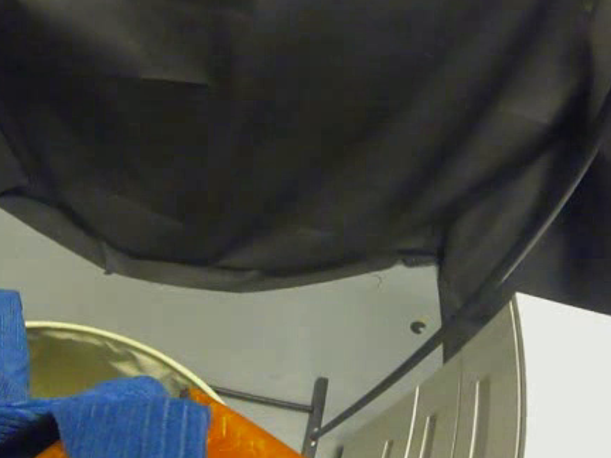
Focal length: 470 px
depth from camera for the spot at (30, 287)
39 in

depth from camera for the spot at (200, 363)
39 in

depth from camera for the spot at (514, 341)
18 in

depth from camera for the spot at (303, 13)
29 in

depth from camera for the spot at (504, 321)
19 in

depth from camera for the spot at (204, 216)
41 in

